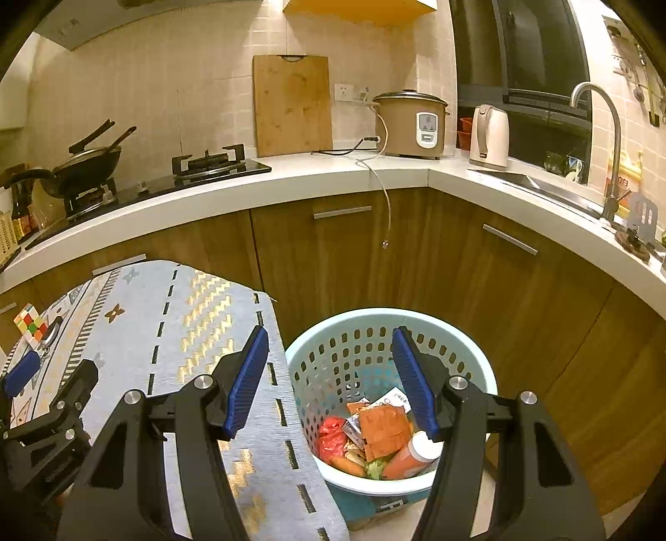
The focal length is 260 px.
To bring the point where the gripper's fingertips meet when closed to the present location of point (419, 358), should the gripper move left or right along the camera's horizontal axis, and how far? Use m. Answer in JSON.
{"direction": "right", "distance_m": 0.032}

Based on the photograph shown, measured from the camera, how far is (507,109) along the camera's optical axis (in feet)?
2.486

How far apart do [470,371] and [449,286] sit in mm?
391

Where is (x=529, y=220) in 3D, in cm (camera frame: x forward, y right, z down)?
(37.0, 37.1, -9.5)

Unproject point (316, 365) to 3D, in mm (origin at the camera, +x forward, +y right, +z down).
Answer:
(361, -23, 140)

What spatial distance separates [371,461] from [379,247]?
50.0 centimetres

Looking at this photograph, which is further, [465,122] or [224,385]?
[465,122]

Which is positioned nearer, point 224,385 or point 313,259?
point 224,385

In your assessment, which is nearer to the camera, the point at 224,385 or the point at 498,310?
the point at 224,385

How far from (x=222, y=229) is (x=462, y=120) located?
1.113 metres

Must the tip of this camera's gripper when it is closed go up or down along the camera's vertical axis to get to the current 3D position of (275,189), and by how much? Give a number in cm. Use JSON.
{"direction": "up", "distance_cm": 19.0}

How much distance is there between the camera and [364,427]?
0.316 metres

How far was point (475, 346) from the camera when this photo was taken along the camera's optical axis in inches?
11.73

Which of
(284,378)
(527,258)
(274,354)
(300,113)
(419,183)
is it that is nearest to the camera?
(284,378)

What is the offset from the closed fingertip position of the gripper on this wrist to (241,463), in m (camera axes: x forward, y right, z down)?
(0.011, -0.068, 0.105)

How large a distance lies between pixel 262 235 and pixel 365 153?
563 millimetres

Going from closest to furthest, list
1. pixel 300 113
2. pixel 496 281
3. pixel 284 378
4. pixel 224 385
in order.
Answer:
1. pixel 224 385
2. pixel 284 378
3. pixel 496 281
4. pixel 300 113

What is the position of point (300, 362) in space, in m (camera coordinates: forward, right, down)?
(0.325, -0.042, 0.122)

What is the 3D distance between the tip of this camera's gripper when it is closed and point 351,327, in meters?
0.256

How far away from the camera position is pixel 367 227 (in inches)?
24.10

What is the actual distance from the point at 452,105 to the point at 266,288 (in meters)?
1.177

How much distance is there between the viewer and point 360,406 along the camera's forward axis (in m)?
0.420

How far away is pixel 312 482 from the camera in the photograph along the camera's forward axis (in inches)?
5.67

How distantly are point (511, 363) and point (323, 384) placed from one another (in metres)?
0.452

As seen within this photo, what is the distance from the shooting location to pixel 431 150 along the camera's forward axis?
29.70 inches

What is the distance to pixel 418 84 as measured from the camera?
2.783 feet

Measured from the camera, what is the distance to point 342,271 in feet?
2.109
